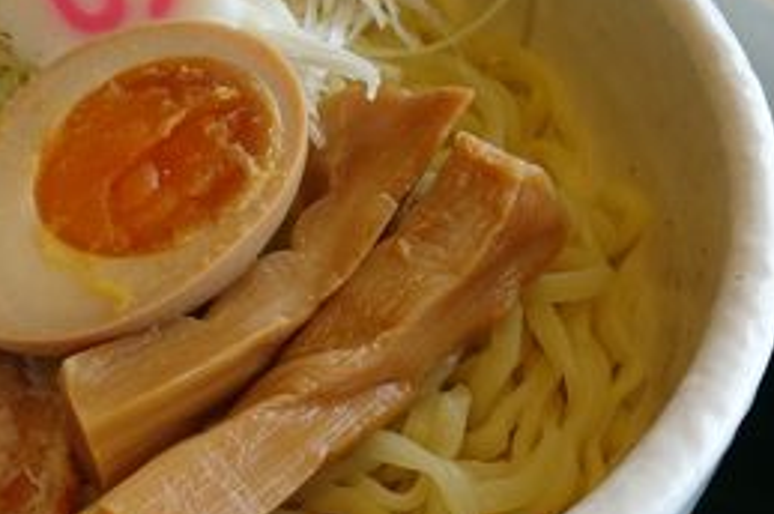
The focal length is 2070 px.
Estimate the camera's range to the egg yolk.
Roughly 10.9 inches.
